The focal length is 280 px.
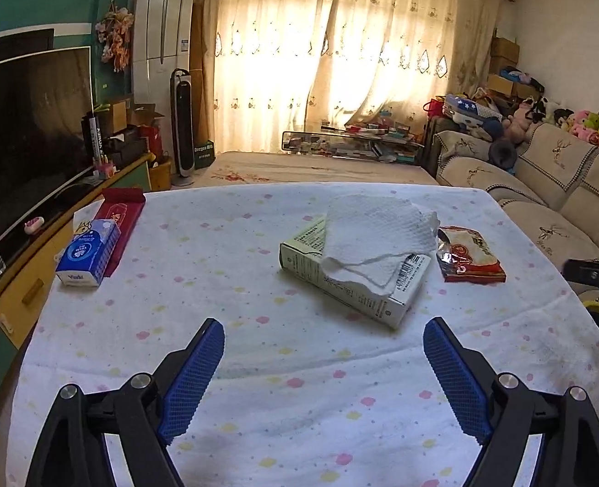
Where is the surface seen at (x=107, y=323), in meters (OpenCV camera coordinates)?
(-0.160, 0.064, 0.187)

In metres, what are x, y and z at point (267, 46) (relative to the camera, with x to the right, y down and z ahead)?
(-0.334, -1.811, 2.125)

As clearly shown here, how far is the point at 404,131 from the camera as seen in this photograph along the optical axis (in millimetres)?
2308

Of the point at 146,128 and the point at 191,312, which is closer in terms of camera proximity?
the point at 191,312

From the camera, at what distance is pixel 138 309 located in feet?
0.669

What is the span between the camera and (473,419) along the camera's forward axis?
5.8cm

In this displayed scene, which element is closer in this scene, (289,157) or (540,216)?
(540,216)

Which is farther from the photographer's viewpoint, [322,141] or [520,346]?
[322,141]

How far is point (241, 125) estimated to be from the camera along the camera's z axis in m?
2.538

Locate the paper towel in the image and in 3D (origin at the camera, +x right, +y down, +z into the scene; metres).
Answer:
(376, 234), at (0.067, -0.008, 0.241)

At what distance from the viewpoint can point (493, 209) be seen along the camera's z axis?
36.1cm

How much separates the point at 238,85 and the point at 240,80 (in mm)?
53

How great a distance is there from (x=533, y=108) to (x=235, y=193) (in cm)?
253.2

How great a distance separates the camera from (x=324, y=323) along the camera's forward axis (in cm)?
20.7

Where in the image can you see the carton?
(382, 301)

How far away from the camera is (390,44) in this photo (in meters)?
2.039

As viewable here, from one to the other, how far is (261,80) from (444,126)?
1.674m

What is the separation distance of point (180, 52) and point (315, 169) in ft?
5.129

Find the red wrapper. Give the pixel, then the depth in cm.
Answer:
(469, 255), 26.2 cm

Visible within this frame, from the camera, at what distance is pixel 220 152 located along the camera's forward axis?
263.7cm
